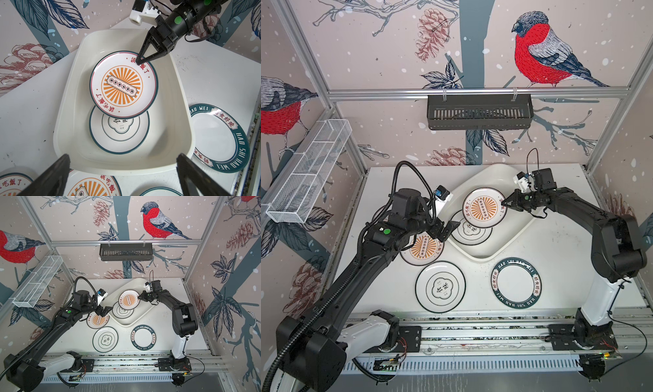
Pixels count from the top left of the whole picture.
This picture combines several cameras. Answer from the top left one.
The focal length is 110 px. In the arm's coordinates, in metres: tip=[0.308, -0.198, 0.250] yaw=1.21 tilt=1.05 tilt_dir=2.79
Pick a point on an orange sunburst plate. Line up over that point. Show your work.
Orange sunburst plate: at (124, 84)
Where the gripper would land: (124, 167)
Error right in the picture ≈ 0.003 m
Error up in the picture ≈ 0.179 m
Picture right, in the arm's axes = (cos(yaw), sin(yaw)) = (cos(1.21), sin(1.21)) = (0.353, 0.936)
Picture up, in the arm's axes = (-sin(yaw), cos(yaw)) = (-0.936, 0.353)
Move = error right × picture right + error up × picture up = 0.003 × (0.353, 0.936) + 0.179 × (-0.936, 0.353) = (-0.166, 0.066) m
New position = tip + move = (0.308, -0.198) + (-0.166, 0.066) = (0.142, -0.132) m
Distance to move = √((-0.166)² + 0.066²) = 0.179 m
Lined up before moving (within 0.02 m)? 0.179 ≥ 0.02, so no
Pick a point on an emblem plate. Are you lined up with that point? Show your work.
Emblem plate: at (119, 134)
Where the gripper would land: (124, 167)
Error right in the picture ≈ -0.012 m
Error up in the picture ≈ 0.083 m
Picture right, in the arm's axes = (cos(yaw), sin(yaw)) = (cos(1.21), sin(1.21)) = (0.353, 0.936)
Picture up, in the arm's axes = (-sin(yaw), cos(yaw)) = (-0.936, 0.353)
Move = error right × picture right + error up × picture up = -0.012 × (0.353, 0.936) + 0.083 × (-0.936, 0.353) = (-0.082, 0.018) m
New position = tip + move = (0.308, -0.198) + (-0.082, 0.018) = (0.226, -0.180) m
Distance to move = √((-0.082)² + 0.018²) = 0.084 m
Lined up (within 0.02 m)? 0.084 ≥ 0.02, so no
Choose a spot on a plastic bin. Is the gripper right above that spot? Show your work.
Plastic bin: at (72, 105)
Where the gripper would land: (124, 167)
Error right in the picture ≈ -0.150 m
Error up in the picture ≈ 0.151 m
Picture right, in the arm's axes = (cos(yaw), sin(yaw)) = (cos(1.21), sin(1.21)) = (0.353, 0.936)
Picture up, in the arm's axes = (-sin(yaw), cos(yaw)) = (-0.936, 0.353)
Move = error right × picture right + error up × picture up = -0.150 × (0.353, 0.936) + 0.151 × (-0.936, 0.353) = (-0.194, -0.087) m
New position = tip + move = (0.308, -0.198) + (-0.194, -0.087) = (0.114, -0.285) m
Distance to move = √((-0.194)² + (-0.087)²) = 0.213 m
Lined up (within 0.02 m)? 0.213 ≥ 0.02, so no
